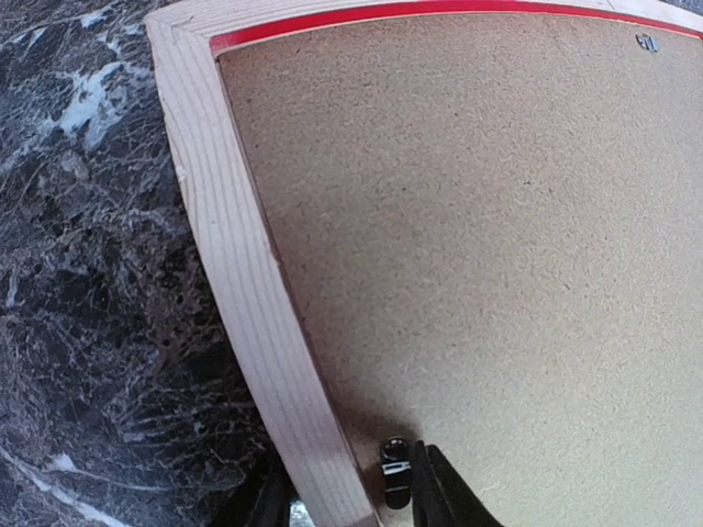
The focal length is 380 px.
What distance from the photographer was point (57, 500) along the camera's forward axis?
3.27 inches

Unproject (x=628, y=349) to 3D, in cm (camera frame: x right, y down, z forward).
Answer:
(10.7, 3.2, 11.0)

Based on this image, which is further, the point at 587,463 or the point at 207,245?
the point at 587,463

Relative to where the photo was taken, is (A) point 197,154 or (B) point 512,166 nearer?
(A) point 197,154

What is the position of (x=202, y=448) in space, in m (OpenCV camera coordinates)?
(-0.040, 0.052, 0.094)

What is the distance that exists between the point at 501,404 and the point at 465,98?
0.09 metres

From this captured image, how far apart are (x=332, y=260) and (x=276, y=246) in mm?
15

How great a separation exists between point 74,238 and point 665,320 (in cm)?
21.1

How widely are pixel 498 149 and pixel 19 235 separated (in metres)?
0.15

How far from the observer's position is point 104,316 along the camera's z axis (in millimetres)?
90

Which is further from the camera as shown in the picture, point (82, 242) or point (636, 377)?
point (636, 377)

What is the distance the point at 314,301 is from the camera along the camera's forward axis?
9.6cm

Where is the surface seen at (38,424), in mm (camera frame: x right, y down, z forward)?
(-94, 50, 84)

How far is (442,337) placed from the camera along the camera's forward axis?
0.10 metres

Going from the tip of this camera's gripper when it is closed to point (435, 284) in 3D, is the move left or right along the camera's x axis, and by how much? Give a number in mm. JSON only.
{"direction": "right", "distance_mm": 23}

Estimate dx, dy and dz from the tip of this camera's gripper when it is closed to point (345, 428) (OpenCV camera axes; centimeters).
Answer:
(-0.1, -0.9, 0.5)

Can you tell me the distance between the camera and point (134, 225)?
0.301ft

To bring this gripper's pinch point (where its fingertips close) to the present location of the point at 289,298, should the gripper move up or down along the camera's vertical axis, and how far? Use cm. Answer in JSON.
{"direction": "up", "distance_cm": 4.6}

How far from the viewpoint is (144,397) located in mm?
91

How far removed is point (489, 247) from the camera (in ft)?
0.34

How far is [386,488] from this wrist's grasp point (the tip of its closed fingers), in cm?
1.7

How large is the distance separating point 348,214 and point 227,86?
49mm

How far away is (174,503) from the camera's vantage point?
0.300 ft

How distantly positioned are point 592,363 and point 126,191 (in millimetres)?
156

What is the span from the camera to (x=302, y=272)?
0.10 m
